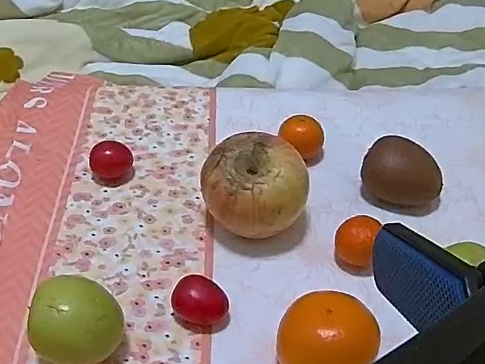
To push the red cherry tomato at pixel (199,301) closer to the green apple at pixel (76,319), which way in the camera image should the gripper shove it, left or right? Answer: Left.
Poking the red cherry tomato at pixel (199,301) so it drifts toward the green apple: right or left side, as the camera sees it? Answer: Right.
